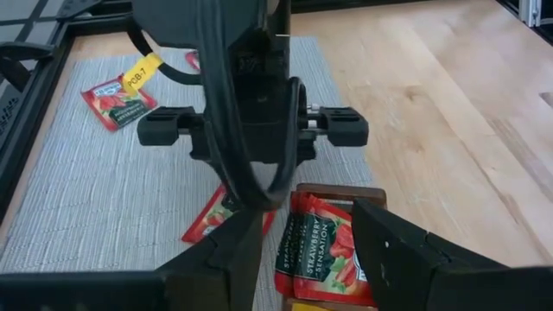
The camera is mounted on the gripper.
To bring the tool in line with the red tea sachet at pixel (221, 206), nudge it left.
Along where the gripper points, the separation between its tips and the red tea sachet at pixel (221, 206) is 14.3 cm.
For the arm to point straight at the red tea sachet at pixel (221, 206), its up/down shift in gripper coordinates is 8.2 cm down.
